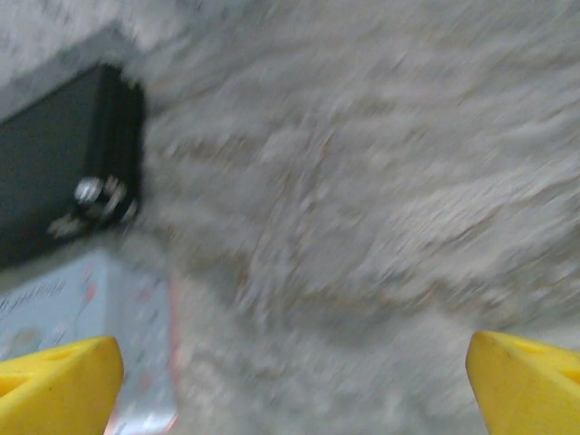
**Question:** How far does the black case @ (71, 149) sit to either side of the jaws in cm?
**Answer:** 23.1 left

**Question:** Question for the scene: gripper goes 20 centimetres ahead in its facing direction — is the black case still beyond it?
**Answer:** Yes

